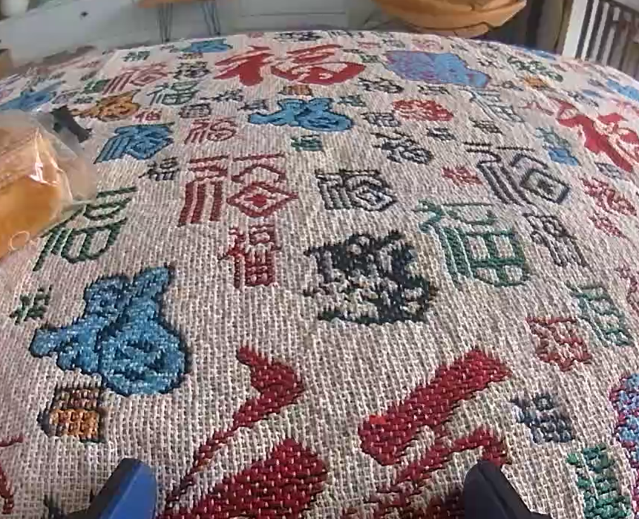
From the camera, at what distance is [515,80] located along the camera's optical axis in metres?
0.36

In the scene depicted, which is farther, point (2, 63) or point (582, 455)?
point (2, 63)

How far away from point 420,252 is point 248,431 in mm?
96

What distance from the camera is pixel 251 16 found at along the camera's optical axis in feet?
7.52

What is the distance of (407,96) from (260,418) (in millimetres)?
250

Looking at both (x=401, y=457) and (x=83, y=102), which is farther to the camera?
(x=83, y=102)

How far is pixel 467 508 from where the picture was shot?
96 mm

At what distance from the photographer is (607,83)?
423mm

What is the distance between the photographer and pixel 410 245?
0.18 m

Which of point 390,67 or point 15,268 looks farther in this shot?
point 390,67

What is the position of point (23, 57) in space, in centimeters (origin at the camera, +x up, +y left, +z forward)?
(132.8, 174.0, 217.4)

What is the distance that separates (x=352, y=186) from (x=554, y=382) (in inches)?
4.81

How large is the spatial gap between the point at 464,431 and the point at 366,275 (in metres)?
0.07

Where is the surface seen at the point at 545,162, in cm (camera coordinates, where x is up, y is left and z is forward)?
(6.2, -13.1, 24.3)

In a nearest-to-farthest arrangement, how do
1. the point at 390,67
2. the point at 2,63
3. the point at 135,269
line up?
the point at 135,269 < the point at 390,67 < the point at 2,63

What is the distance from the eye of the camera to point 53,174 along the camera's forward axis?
0.569 ft

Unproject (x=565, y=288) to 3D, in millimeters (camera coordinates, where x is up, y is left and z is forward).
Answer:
(-8, -98, 165)

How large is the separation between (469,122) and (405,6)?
1.57 meters

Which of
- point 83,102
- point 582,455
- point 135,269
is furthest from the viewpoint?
point 83,102

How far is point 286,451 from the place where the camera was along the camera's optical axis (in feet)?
0.37

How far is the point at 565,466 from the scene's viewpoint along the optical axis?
0.11 meters

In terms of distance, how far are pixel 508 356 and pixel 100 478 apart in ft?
0.43

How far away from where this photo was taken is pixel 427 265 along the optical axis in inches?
6.69
